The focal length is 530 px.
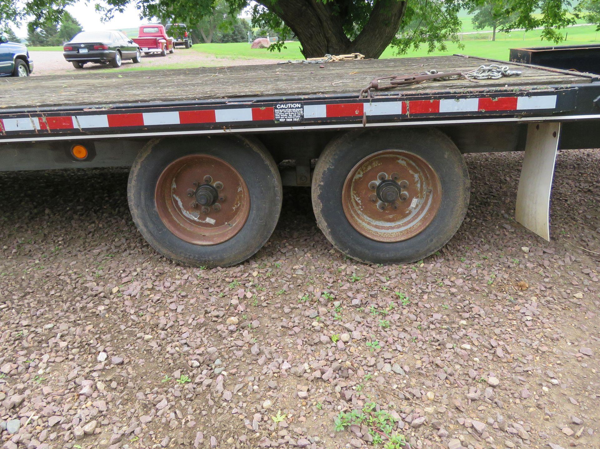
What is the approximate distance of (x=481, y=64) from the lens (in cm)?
476

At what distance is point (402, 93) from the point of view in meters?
3.23

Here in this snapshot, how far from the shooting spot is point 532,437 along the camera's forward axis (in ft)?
7.67

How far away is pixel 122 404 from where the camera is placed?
102 inches

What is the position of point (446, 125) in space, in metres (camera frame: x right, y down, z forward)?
(0.94, -0.64, 3.39)

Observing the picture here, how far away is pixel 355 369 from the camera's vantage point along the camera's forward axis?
2.76 m

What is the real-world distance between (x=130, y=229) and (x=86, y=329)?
1.35 metres

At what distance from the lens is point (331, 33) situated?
803cm

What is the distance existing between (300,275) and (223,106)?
125cm

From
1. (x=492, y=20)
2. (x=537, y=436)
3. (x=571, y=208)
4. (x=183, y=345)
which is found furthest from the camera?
(x=492, y=20)

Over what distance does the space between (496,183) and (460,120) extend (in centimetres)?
216

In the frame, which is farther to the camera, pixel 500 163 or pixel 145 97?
pixel 500 163

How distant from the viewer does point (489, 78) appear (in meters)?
3.49

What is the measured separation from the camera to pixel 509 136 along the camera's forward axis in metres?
3.66

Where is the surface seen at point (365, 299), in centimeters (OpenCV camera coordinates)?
(41, 48, 336)

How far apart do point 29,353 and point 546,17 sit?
7.97 m

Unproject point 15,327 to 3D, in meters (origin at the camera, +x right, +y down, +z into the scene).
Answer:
(-1.70, 0.62, 3.17)

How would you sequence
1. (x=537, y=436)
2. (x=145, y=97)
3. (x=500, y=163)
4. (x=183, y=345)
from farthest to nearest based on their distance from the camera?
(x=500, y=163) > (x=145, y=97) > (x=183, y=345) > (x=537, y=436)

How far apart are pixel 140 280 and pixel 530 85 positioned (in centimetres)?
284

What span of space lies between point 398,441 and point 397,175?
75.7 inches

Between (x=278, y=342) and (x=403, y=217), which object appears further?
(x=403, y=217)

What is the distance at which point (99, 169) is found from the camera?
5707 mm
